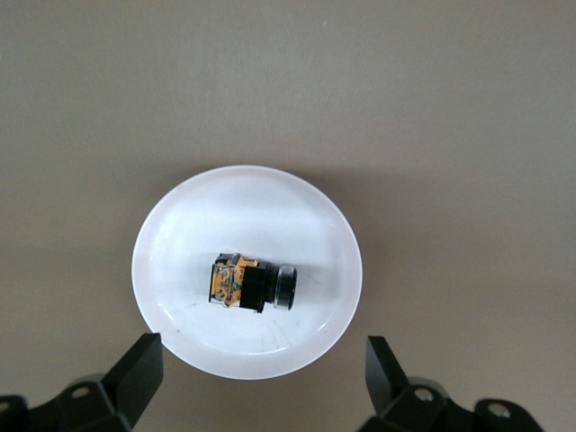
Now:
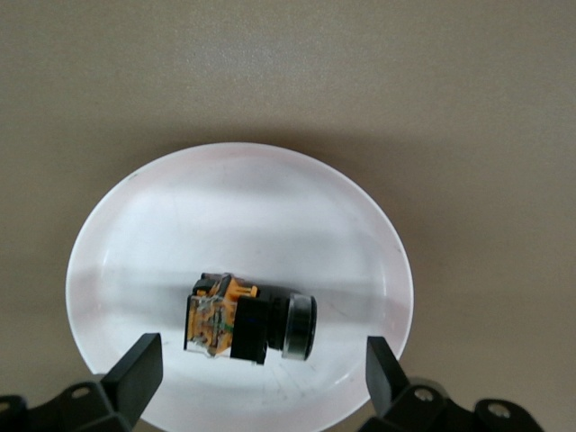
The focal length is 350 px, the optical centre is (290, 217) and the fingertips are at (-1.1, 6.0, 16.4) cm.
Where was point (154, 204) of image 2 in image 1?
[189, 206]
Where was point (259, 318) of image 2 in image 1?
[259, 280]
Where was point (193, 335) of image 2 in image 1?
[215, 291]
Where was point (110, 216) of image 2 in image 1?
[161, 214]
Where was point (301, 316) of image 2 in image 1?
[286, 279]
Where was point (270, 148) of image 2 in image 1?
[267, 169]
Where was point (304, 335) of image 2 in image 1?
[288, 292]
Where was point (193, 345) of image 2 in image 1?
[215, 299]
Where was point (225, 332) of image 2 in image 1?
[236, 289]
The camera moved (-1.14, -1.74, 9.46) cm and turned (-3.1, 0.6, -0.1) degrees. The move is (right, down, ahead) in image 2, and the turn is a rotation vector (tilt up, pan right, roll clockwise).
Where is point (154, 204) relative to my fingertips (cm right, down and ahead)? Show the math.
Same point in image 1: (189, 206)
Lens distortion: small
Without the rotation = (189, 206) rotated by (3.1, -0.6, 0.1) degrees = (185, 187)
Disparity in x = 185 - 154 = 31 px
Pixels from centre = 185 - 290 = -105 px
Depth = (focal length * move right - pixels from centre * move ahead) / disparity = (350 * (-1.14) - (-105) * 9.46) / 31 = (-399 - (-993.3)) / 31 = 594.3 / 31 = 19.2 cm
Right of the camera = (x - centre x) * depth / focal length = (154 - 290) * 19.2 / 350 = -7.5 cm
Down from the camera = (y - centre y) * depth / focal length = (204 - 217) * 19.2 / 350 = -0.7 cm
Offset = (right, down, depth) - fingertips = (-7.5, -0.7, 19.2) - (-1.1, 6.0, 16.4) = (-6.4, -6.7, 2.8) cm
If I closed now, would that point be between the fingertips? no
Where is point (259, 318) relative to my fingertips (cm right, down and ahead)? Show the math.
Same point in image 1: (259, 280)
Lens distortion: small
Without the rotation = (259, 280) rotated by (3.1, -0.6, 0.1) degrees = (255, 261)
Disparity in y = 261 - 318 = -57 px
Pixels from centre = 261 - 217 = 44 px
Depth = (focal length * move down - pixels from centre * move ahead) / disparity = (350 * (-1.74) - 44 * 9.46) / (-57) = (-609 - 416.24) / (-57) = -1025.24 / (-57) = 18.0 cm
Right of the camera = (x - centre x) * depth / focal length = (259 - 290) * 18.0 / 350 = -1.6 cm
Down from the camera = (y - centre y) * depth / focal length = (318 - 217) * 18.0 / 350 = 5.2 cm
Offset = (right, down, depth) - fingertips = (-1.6, 5.2, 18.0) - (-1.1, 6.0, 16.4) = (-0.5, -0.8, 1.6) cm
If I closed now, would that point be between the fingertips? no
